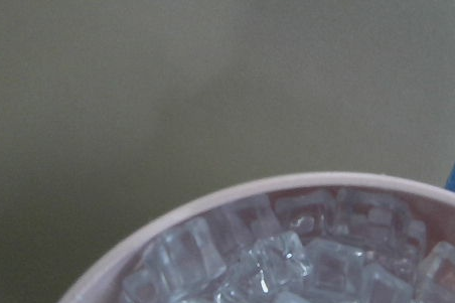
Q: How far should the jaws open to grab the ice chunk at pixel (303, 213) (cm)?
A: 2.2 centimeters
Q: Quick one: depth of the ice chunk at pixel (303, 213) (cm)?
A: 18.6 centimeters
